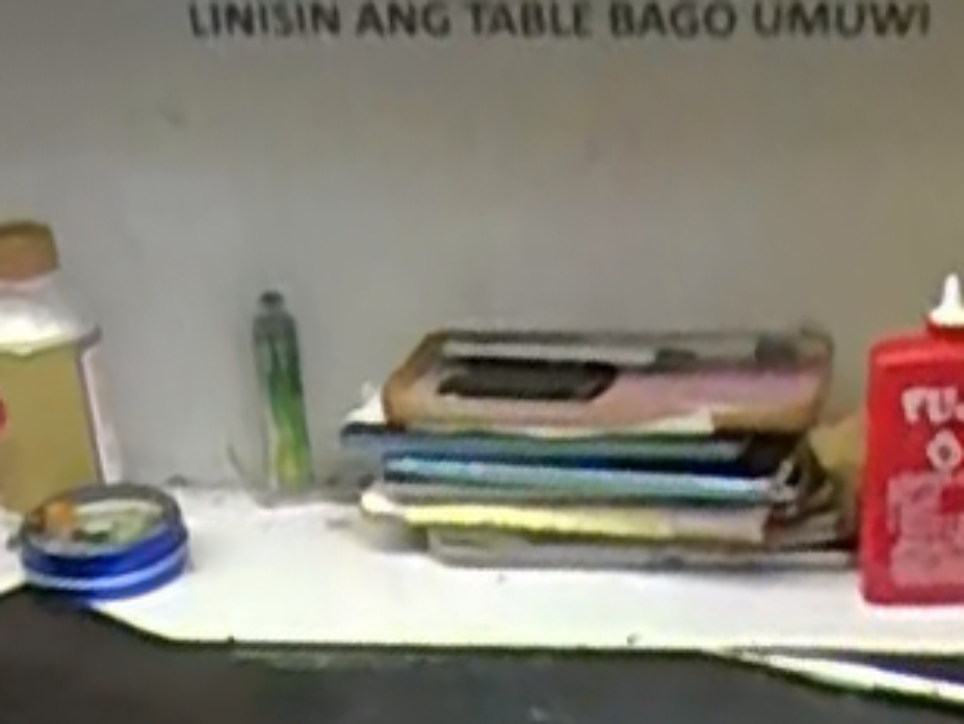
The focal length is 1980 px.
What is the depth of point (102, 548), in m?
0.767
